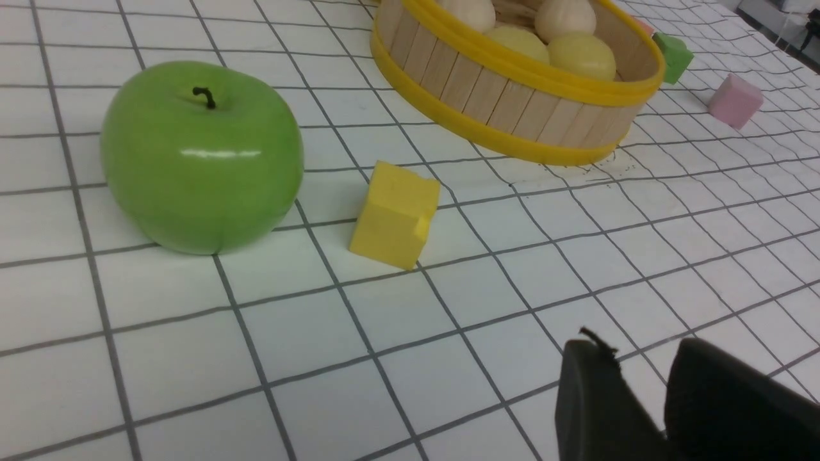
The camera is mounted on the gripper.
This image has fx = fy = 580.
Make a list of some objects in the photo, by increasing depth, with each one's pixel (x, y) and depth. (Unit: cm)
- green apple: [204, 158]; 21.3 cm
- yellow cube: [392, 228]; 27.1 cm
- yellow wooden basket: [498, 98]; 36.6 cm
- pink cube: [736, 100]; 55.1 cm
- green cube: [677, 56]; 56.5 cm

